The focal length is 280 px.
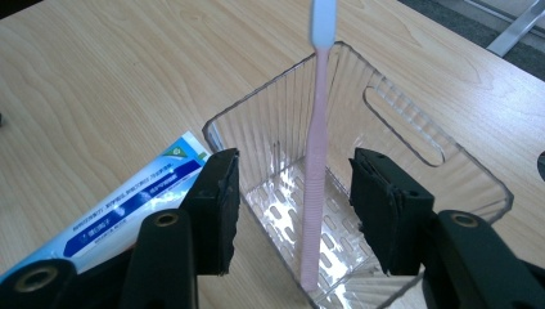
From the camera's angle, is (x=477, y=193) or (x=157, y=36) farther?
(x=157, y=36)

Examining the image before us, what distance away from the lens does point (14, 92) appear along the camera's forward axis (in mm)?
295

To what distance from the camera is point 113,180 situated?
0.803 ft

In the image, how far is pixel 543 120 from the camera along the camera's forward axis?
0.845ft

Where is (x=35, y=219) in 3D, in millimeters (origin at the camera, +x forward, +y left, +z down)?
(232, 198, 54)

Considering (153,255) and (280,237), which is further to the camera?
(280,237)

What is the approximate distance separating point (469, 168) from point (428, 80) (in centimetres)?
19.8

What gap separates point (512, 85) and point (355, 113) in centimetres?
22.2

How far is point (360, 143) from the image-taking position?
0.592 ft

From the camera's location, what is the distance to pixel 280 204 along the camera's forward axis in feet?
0.744

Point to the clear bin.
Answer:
(411,148)

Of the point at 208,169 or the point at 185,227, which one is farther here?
the point at 208,169

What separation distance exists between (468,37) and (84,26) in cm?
132.9

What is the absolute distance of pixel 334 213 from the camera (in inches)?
8.80

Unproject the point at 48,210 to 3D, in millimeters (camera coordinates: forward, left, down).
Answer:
(235, 190, 47)

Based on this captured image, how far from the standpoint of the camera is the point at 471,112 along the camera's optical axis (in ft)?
0.866

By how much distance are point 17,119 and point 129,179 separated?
0.164 metres

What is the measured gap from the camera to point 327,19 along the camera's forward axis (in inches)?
5.60
